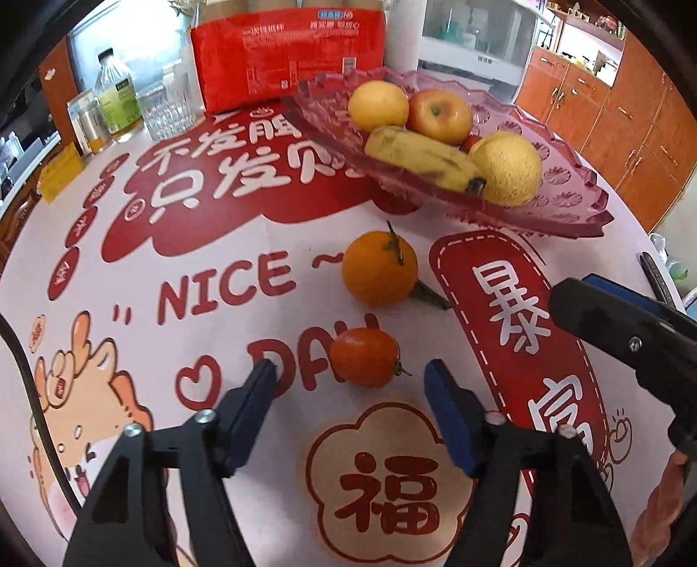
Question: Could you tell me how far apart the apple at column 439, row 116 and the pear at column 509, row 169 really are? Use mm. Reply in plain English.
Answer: A straight line from the apple at column 439, row 116 to the pear at column 509, row 169 would be 86 mm long.

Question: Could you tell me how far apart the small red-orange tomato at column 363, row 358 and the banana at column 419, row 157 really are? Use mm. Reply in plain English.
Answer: A straight line from the small red-orange tomato at column 363, row 358 to the banana at column 419, row 157 would be 98 mm long.

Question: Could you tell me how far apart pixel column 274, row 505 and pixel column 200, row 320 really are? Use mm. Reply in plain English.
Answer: A straight line from pixel column 274, row 505 to pixel column 200, row 320 would be 107 mm long.

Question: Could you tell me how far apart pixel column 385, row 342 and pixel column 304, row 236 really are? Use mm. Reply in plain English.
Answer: A straight line from pixel column 385, row 342 to pixel column 304, row 236 would be 94 mm long.

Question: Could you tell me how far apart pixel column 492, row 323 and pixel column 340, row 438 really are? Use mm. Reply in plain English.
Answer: A straight line from pixel column 492, row 323 to pixel column 340, row 438 would be 109 mm long.

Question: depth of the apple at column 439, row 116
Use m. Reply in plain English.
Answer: The camera is separated from the apple at column 439, row 116 by 0.189 m.

